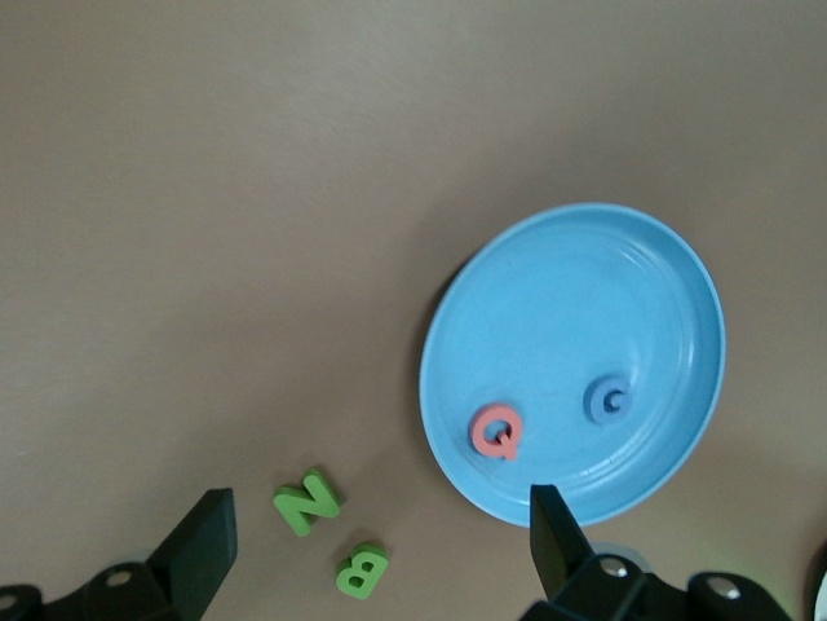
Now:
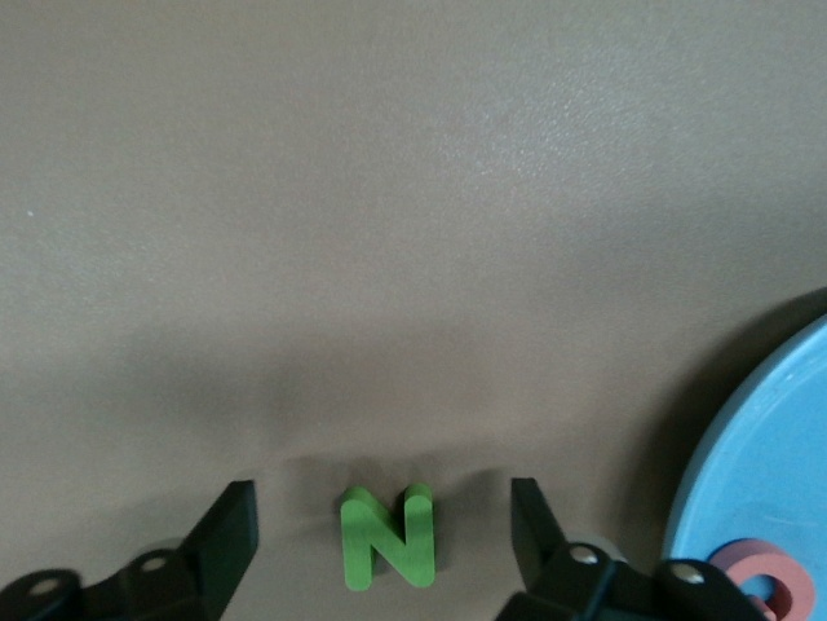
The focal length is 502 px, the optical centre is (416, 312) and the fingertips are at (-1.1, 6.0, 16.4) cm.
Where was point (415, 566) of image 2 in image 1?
[327, 508]
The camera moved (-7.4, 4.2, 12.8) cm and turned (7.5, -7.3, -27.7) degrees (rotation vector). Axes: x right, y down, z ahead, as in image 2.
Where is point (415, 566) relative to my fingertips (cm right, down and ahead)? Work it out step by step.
Match in image 1: (327, 508)
Lens distortion: small
With the camera's turn undone = (327, 508) rotated by (-7.5, 7.3, 27.7) degrees = (288, 527)
Parallax in x = 288 - 415 = -127 px
Pixels from centre = 288 - 416 = -128 px
Depth = (focal length * move right - pixels from centre * move ahead) / parallax = (502 * (-7.4) - (-128) * 12.8) / (-127) = (-3714.8 - (-1638.4)) / (-127) = -2076.4 / (-127) = 16.3 cm
Right of the camera = (x - centre x) * depth / focal length = (415 - 416) * 16.3 / 502 = 0.0 cm
Down from the camera = (y - centre y) * depth / focal length = (566 - 312) * 16.3 / 502 = 8.2 cm
From the fingertips = (right, down, depth) - fingertips = (0.0, 8.2, 16.3) - (-1.1, 6.0, 16.4) = (1.1, 2.2, -0.1) cm
Between the fingers? no
